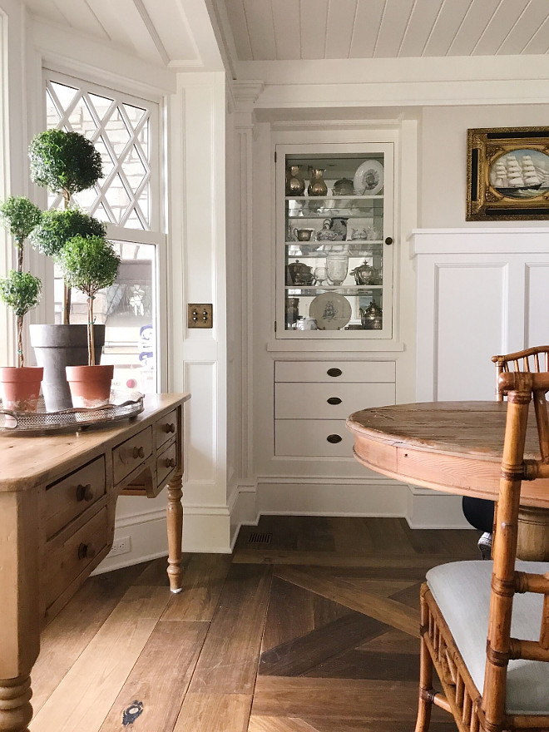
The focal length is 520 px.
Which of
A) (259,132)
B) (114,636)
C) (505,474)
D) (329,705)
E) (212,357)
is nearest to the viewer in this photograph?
(505,474)

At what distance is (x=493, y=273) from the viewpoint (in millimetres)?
2979

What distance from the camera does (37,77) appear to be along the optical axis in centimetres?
212

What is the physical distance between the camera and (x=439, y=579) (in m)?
1.13

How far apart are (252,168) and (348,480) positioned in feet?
6.51

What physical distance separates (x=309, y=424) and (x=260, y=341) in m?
0.60

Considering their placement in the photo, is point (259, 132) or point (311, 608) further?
point (259, 132)

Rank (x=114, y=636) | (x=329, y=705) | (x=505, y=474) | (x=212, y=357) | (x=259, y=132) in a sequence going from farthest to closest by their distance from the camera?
(x=259, y=132) > (x=212, y=357) > (x=114, y=636) > (x=329, y=705) > (x=505, y=474)

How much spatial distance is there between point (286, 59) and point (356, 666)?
2994mm

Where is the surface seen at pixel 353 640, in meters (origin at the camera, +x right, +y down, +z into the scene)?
(0.28, 0.97, 1.85)

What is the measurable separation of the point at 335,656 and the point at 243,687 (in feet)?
1.12

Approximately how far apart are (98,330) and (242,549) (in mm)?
1558

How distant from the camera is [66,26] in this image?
7.24ft

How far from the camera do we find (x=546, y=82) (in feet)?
9.50

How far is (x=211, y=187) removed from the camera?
103 inches

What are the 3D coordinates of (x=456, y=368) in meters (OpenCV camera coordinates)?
(1.05, 0.01, 3.01)

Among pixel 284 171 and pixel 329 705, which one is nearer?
pixel 329 705

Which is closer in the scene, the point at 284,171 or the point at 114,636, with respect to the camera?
the point at 114,636

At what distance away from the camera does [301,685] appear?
1.60 metres

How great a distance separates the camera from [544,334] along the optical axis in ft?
9.82

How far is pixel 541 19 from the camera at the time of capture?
256 cm

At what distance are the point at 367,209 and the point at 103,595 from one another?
2.60 meters

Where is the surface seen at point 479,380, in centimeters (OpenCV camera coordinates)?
(118, 8, 301)
